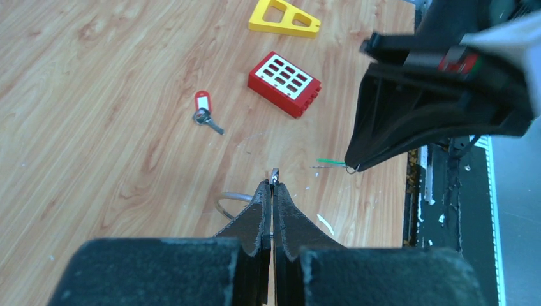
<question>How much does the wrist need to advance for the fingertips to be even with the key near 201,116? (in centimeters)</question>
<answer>21.9 cm</answer>
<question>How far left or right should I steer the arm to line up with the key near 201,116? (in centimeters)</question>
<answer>left 10.7 cm</answer>
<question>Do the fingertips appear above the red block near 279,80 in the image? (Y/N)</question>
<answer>N</answer>
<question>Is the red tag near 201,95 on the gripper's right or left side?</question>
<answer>left</answer>
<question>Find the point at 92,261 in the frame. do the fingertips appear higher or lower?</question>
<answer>higher</answer>
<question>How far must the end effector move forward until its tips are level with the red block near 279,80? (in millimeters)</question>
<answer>273 mm</answer>
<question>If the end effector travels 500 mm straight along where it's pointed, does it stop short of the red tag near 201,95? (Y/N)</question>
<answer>N</answer>
